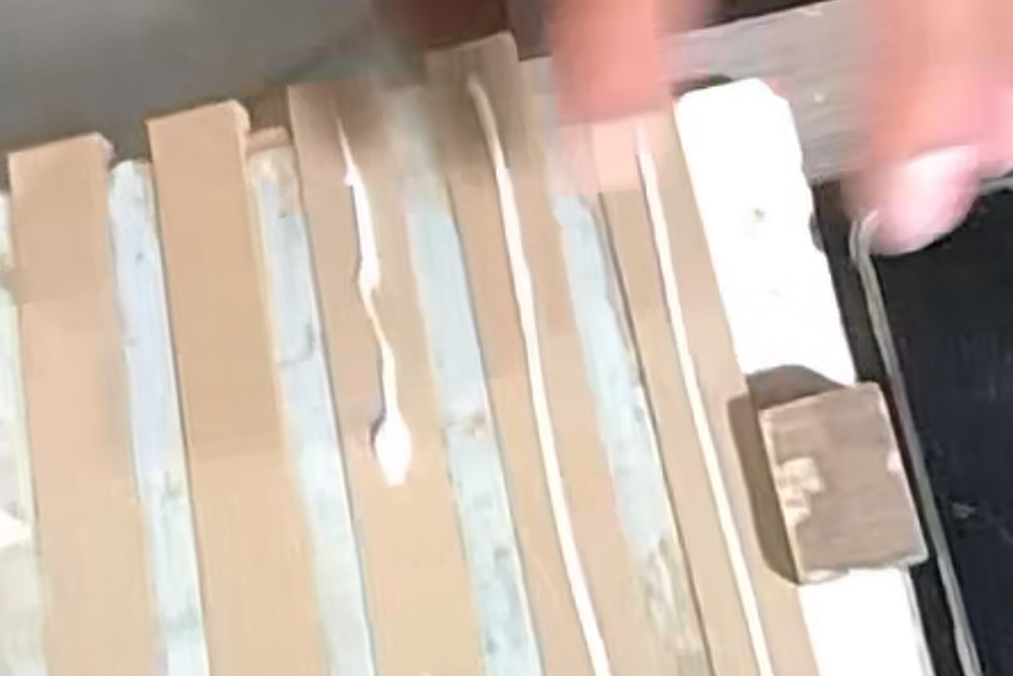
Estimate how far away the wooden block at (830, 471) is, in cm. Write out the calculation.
Edge pixels: (811, 381), (860, 574)
Actual size ≈ 4.0 cm
Size in pixels = √((860 - 811)² + (574 - 381)²) = 199 px
Focal length ≈ 1310 px
Distance = focal length × actual size / size in pixels = 1310 × 4.0 / 199 = 26.3 cm
